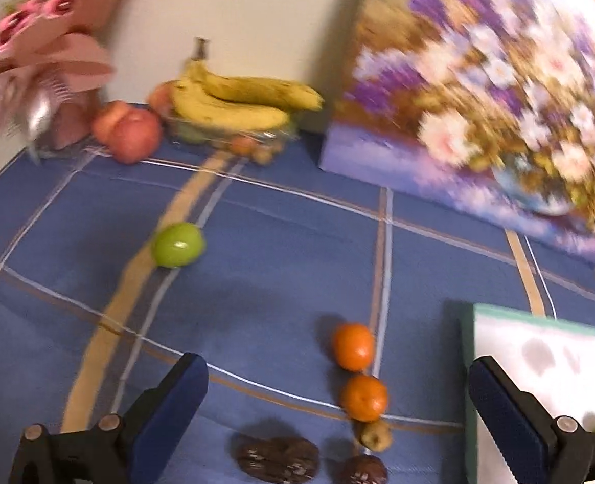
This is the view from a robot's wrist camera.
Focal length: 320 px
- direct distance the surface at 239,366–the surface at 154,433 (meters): 0.172
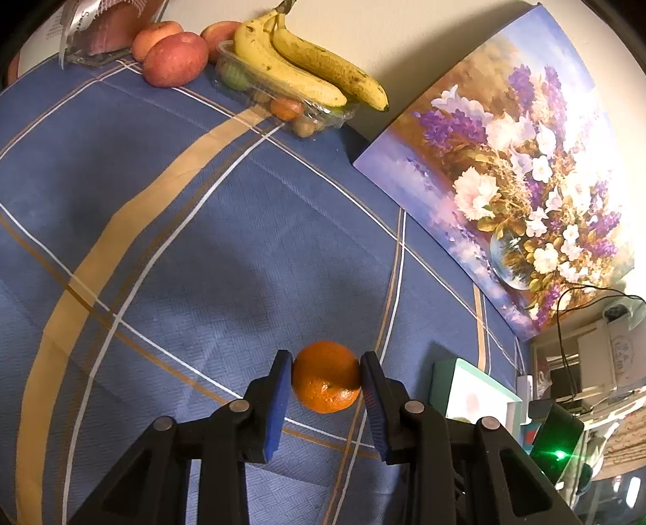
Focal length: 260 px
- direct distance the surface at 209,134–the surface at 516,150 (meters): 0.362
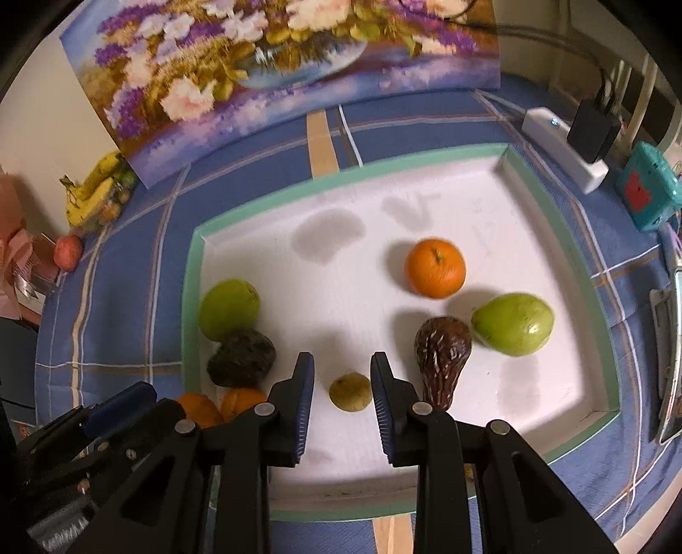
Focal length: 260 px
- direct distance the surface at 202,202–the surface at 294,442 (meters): 0.285
